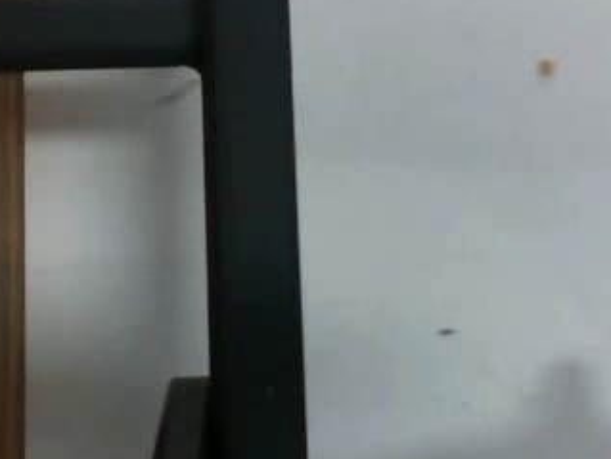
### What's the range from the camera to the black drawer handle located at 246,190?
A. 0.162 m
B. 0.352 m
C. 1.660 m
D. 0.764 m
A.

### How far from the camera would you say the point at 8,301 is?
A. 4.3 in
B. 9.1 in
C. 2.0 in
B.

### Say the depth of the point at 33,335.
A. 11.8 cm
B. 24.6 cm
B.

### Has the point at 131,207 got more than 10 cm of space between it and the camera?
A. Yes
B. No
A.

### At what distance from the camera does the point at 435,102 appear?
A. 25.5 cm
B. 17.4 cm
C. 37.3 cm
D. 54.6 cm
A.

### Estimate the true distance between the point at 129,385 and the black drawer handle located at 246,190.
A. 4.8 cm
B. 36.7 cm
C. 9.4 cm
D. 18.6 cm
C.

